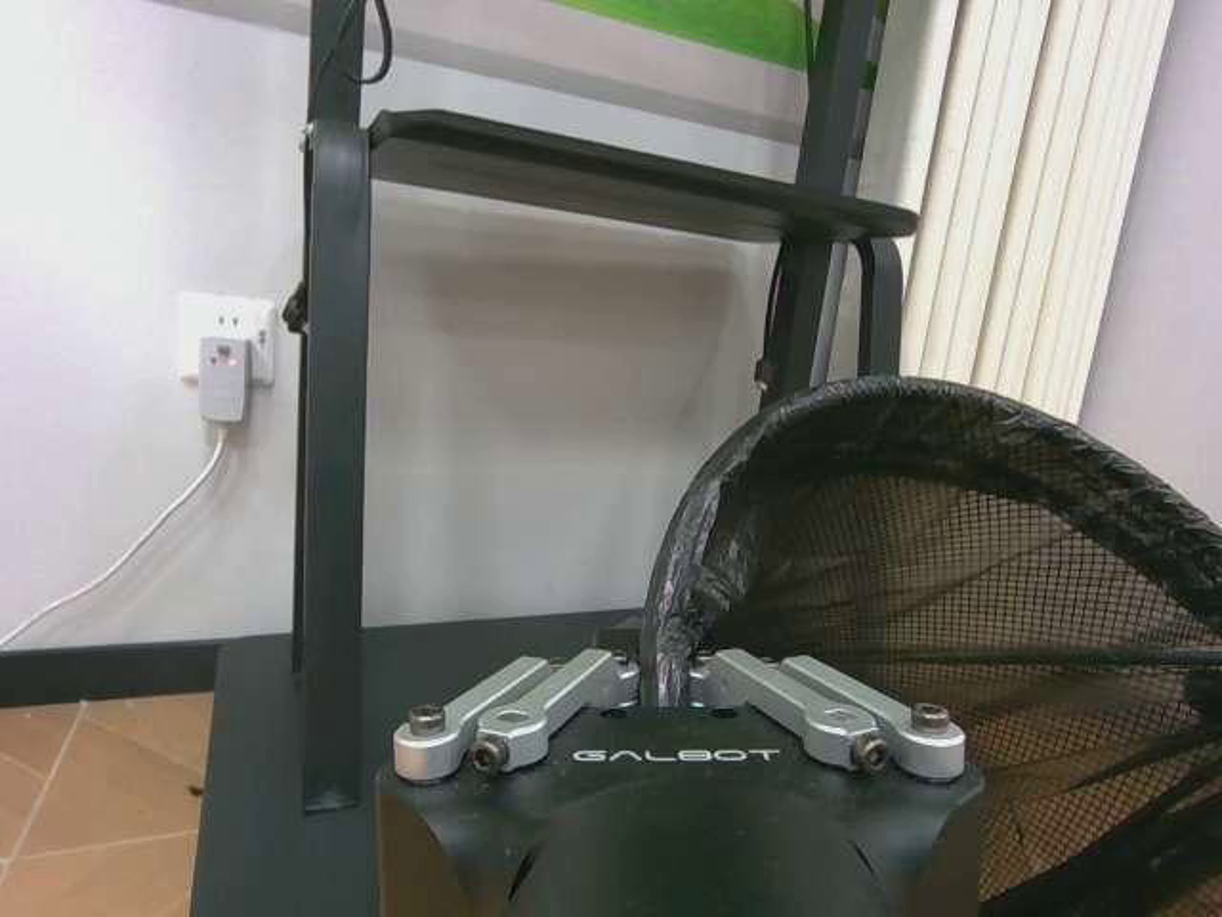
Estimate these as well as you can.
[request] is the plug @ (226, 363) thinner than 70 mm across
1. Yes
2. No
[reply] 1
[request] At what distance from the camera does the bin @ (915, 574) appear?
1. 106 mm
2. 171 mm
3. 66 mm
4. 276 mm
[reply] 4
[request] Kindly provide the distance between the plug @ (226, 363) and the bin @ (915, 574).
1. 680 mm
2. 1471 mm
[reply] 1
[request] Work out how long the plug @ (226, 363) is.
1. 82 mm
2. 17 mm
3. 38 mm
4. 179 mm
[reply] 1
